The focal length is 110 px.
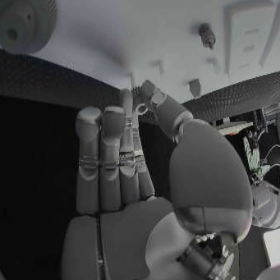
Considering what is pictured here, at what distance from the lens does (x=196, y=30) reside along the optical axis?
0.253 feet

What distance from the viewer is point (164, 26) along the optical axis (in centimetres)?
7.8

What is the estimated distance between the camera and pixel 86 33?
0.076 m

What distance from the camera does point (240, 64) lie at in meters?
0.104

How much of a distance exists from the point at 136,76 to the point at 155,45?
0.054 m

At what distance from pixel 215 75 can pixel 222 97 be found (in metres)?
0.142

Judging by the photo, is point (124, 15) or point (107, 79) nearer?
point (124, 15)

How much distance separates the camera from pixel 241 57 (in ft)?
0.298

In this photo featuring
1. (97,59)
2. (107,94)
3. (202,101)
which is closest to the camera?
(97,59)

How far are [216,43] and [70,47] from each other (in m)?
0.157

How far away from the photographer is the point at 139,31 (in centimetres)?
8.3

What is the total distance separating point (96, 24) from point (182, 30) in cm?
7.8

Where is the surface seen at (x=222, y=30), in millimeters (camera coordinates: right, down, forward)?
(80, -90, 69)

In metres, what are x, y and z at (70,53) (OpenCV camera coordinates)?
(-0.076, -0.071, 0.092)

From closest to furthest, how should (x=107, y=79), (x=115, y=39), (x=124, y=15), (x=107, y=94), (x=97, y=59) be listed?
(x=124, y=15)
(x=115, y=39)
(x=97, y=59)
(x=107, y=79)
(x=107, y=94)

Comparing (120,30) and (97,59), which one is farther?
(97,59)

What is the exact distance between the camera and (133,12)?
0.065 metres

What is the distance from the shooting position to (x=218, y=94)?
0.223 m

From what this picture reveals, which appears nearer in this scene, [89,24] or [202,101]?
[89,24]

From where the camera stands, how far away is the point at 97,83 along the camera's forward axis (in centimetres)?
15.3

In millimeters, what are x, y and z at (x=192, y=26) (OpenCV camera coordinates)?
(46, -85, 74)

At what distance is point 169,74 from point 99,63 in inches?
3.82

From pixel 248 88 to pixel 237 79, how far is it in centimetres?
8.7
